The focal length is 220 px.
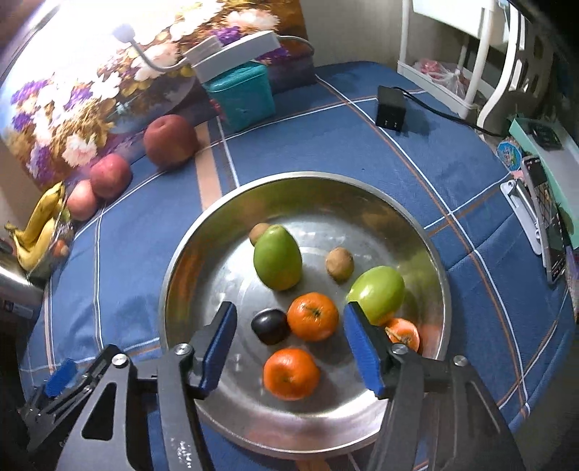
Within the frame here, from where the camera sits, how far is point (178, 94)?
25.6 centimetres

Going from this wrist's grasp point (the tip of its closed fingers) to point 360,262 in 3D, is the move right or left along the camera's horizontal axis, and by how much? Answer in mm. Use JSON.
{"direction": "right", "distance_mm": 62}

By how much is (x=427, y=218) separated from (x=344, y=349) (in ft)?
0.49

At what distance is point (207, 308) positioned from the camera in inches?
7.42

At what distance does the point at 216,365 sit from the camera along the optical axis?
7.5 cm

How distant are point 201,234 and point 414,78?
530mm

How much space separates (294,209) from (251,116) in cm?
17.1

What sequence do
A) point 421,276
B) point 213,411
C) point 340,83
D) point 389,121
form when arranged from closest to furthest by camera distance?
point 213,411 < point 421,276 < point 389,121 < point 340,83

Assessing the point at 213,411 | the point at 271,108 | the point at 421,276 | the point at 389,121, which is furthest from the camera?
the point at 271,108

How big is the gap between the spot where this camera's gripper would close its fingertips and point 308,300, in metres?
0.03

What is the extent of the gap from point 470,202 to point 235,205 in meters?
0.26

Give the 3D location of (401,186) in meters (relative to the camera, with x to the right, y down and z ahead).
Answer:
(0.122, -0.068, 0.211)

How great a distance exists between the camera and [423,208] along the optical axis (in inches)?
7.77

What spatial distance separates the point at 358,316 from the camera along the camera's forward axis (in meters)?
0.10

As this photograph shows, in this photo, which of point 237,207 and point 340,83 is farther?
point 340,83

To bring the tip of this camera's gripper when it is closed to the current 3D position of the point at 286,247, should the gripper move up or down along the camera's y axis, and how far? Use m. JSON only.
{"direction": "up", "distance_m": 0.037}

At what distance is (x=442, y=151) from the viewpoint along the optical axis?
224mm

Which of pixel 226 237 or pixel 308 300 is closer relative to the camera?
pixel 308 300

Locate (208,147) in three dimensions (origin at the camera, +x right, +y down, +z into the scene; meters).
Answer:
(-0.112, -0.142, 0.274)

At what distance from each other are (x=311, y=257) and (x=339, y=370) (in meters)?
0.10

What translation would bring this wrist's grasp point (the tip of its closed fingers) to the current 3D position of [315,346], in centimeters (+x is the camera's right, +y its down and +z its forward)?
(2.0, 4.2, 3.7)

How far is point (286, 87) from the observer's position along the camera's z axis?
1.013 feet

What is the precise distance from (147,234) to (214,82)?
21.1 cm

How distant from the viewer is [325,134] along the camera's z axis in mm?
254

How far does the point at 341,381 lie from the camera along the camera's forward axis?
0.15m

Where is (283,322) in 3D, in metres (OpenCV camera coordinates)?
(-0.004, 0.055, 0.160)

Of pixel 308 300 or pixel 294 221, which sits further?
pixel 294 221
